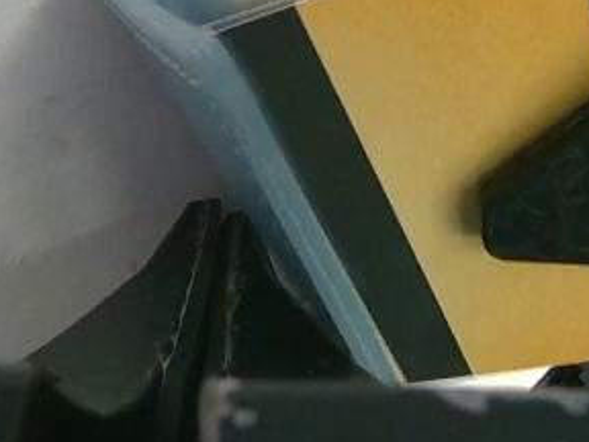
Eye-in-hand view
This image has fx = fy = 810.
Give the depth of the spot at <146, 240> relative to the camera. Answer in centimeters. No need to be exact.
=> The depth is 15 cm.
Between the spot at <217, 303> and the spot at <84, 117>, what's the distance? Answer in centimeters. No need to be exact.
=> About 5 cm, straight-line.
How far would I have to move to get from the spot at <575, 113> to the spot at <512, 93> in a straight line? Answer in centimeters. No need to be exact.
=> roughly 1 cm
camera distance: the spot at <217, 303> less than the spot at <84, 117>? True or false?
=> True
